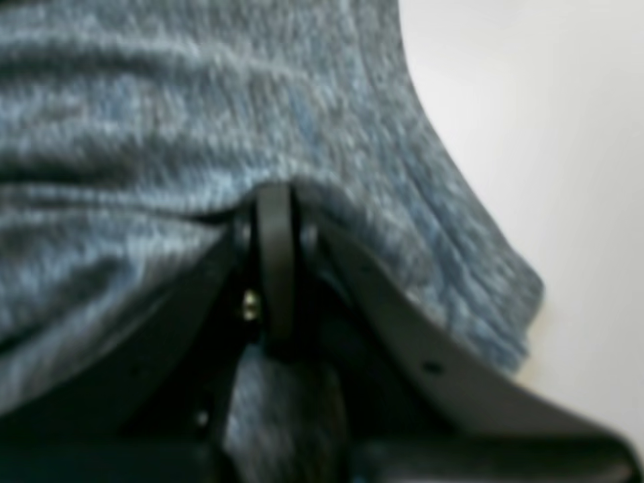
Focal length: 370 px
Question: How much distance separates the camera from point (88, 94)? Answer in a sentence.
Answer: The scene depth at point (88, 94) is 4.2in.

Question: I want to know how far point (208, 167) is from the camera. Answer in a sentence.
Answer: The distance from the camera to point (208, 167) comes out to 4.4in.

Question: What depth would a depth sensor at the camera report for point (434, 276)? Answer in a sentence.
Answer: Point (434, 276) appears at a camera distance of 4.8in.

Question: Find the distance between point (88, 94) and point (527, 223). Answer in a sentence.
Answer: The distance separating point (88, 94) and point (527, 223) is roughly 6.2in.

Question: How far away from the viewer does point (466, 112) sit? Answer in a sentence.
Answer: The z-distance from the camera to point (466, 112) is 5.8in.

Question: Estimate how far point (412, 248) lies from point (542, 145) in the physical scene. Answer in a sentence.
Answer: In the real scene, point (542, 145) and point (412, 248) are separated by 3.1in, point to point.

